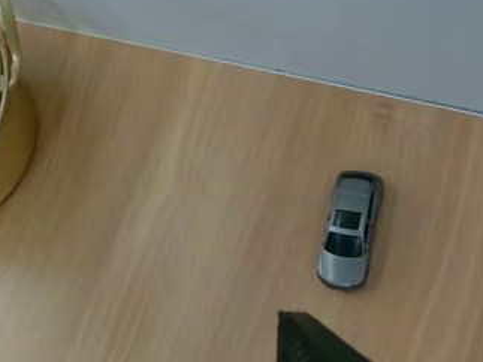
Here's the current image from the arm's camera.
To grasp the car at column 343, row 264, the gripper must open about 2.4 centimeters.
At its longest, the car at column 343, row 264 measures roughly 6.3 centimeters.
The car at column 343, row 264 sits 31.0 centimeters from the camera.
